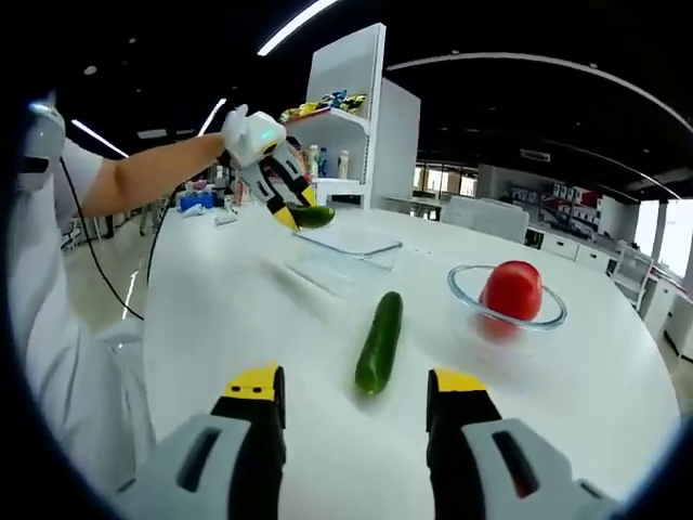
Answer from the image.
Q1. What is the distance between the camera and the surface at (230, 330)? A rough figure will do. Tell me briefly.
A1. Maybe 9 inches.

Q2. Let me know the depth of the surface at (231, 164). A rough figure will do. Tell me briefly.
A2. Approximately 11 inches.

Q3. distance from camera to the surface at (399, 196)? A rough figure will do. Tell me briefly.
A3. 130 inches.

Q4. Length of the straight line joining the surface at (231, 164) and the surface at (224, 296)? A rough figure will do. Tell me briefly.
A4. Looks like 8 inches.

Q5. Depth to the surface at (221, 385), please. A rough figure will do. Tell me briefly.
A5. Approximately 6 inches.

Q6. Which of the surface at (340, 208) and the surface at (310, 352) is at the greater distance from the camera? Tell me briefly.
A6. The surface at (340, 208), by depth.

